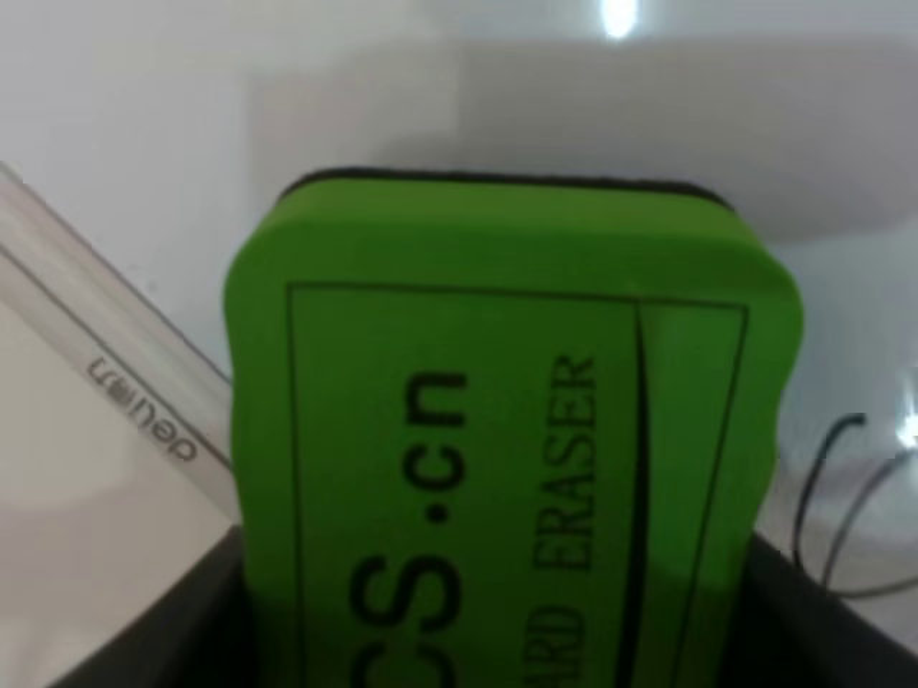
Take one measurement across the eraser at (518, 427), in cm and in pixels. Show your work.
True span ≈ 5.3 cm
Opposite edges: (233, 427), (775, 427)
Span in the image = 775 - 233 = 542 px
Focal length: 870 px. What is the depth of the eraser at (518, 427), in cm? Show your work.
Distance from the camera = focal length · true span / span in the image = 870 · 5.3 / 542 = 8.5 cm
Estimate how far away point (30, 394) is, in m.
0.144
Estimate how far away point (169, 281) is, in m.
0.136
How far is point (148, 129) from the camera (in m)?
0.128
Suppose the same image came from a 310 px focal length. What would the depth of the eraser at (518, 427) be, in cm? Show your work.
Distance from the camera = focal length · true span / span in the image = 310 · 5.3 / 542 = 3.0 cm
